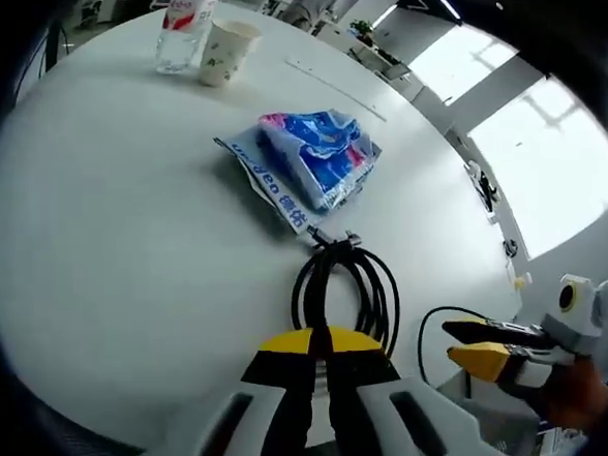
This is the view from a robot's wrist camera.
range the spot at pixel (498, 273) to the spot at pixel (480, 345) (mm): 812
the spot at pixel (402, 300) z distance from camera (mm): 221
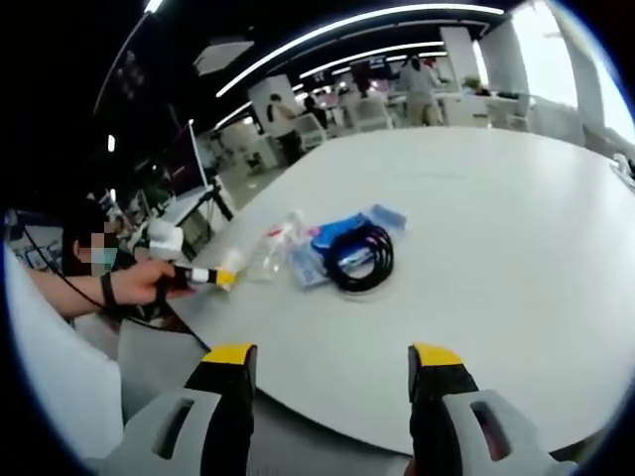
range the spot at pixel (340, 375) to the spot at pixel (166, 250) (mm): 335
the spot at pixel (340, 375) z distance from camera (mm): 217
